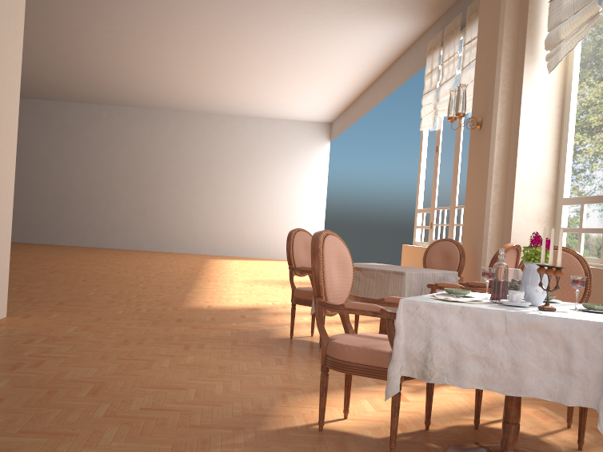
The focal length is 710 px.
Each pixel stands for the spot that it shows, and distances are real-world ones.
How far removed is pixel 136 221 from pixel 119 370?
52.6 ft

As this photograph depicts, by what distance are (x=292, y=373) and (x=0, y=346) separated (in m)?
1.96

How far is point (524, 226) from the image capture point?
19.1ft

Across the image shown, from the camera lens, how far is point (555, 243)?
5.78 metres

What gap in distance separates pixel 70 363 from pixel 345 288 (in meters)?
1.92

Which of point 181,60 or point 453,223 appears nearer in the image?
point 453,223

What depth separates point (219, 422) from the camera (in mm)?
3266

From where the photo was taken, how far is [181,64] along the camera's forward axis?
1399 cm

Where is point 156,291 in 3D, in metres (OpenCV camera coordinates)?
(-1.86, 0.84, 9.01)

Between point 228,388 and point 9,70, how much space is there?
3.39 meters

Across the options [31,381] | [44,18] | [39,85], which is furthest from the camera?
[39,85]

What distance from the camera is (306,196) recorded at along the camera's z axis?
20.3 m

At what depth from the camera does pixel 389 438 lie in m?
3.00

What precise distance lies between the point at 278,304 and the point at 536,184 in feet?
12.0

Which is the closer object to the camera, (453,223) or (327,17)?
(453,223)

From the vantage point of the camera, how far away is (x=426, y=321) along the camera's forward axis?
277 cm

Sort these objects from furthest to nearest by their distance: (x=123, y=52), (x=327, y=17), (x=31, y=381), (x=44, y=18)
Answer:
(x=123, y=52)
(x=44, y=18)
(x=327, y=17)
(x=31, y=381)

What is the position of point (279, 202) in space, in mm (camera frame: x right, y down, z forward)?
(-631, -670, 20229)

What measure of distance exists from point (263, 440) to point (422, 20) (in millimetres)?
8339

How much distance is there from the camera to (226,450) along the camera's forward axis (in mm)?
2870

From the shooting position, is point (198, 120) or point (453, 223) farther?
point (198, 120)

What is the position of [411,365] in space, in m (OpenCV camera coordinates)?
(0.43, 0.55, 2.80)

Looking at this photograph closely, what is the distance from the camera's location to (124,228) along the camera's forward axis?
19789mm
